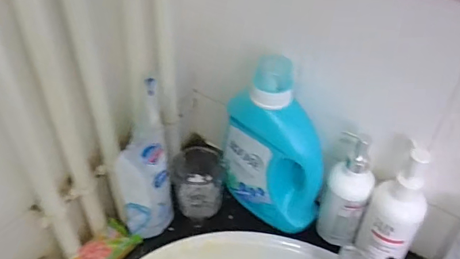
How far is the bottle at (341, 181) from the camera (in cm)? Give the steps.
Endpoints: (366, 134), (330, 243)
Physical size ≈ 16.9 cm
Size in pixels = sqrt((366 - 330)^2 + (243 - 134)^2) = 115 px
Focal length ≈ 440 px
Depth = focal length * physical size / size in pixels = 440 * 16.9 / 115 = 64.7 cm
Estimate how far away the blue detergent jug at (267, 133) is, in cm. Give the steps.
Endpoints: (280, 55), (280, 231)
Physical size ≈ 26.3 cm
Size in pixels = 231 - 55 = 176 px
Depth = focal length * physical size / size in pixels = 440 * 26.3 / 176 = 65.8 cm
